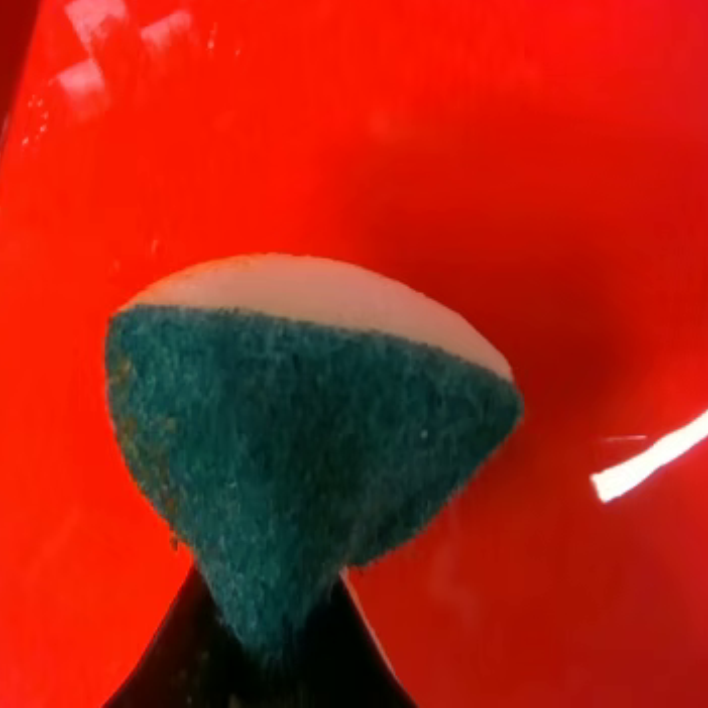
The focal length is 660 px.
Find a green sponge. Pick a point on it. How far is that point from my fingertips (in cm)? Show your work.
Where the fingertips would meet: pixel (261, 579), depth ≈ 9.5 cm
Green sponge: pixel (309, 432), depth ≈ 7.0 cm
Forward = object depth - fingertip depth = 7.0 - 9.5 = -2.5 cm
Right of the fingertips ≈ 0.5 cm
Down from the fingertips ≈ -2.5 cm
Distance = √(forward² + right² + down²) = √((-2.5)² + 0.5² + (-2.5)²) = 3.6 cm
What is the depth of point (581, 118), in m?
0.164
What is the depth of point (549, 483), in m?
0.174
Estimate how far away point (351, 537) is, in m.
0.072
